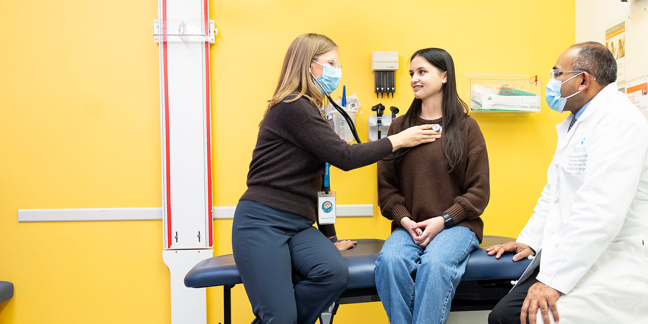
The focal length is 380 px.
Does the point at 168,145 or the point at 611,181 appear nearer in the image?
the point at 611,181

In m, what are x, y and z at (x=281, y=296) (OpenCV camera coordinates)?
(-0.16, 0.49, 1.38)

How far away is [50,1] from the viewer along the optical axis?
2.34 meters

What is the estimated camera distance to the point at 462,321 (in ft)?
6.23

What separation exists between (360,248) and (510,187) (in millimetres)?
1243

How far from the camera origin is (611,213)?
3.94 feet

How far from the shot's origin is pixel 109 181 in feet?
7.79

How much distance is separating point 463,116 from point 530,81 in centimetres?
99

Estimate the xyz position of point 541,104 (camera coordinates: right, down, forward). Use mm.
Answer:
(1467, -390, 2531)

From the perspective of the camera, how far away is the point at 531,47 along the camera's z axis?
8.20 feet

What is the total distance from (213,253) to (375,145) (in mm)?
1366

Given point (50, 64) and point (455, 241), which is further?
point (50, 64)

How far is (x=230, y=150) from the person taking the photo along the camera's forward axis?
2395mm

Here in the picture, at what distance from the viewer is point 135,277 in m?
2.38

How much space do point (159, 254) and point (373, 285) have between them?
148cm

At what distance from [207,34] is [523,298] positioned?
2164mm

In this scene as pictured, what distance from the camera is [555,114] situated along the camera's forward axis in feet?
8.31

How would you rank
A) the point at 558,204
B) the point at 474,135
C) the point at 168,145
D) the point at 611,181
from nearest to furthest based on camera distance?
the point at 611,181 → the point at 558,204 → the point at 474,135 → the point at 168,145

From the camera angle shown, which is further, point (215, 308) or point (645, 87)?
point (215, 308)

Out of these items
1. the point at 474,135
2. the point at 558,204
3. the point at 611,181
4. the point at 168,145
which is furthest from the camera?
the point at 168,145

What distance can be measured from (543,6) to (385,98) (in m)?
1.23

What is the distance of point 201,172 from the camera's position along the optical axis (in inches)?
91.2

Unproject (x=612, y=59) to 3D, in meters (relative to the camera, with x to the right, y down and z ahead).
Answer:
(1.09, -0.38, 1.42)
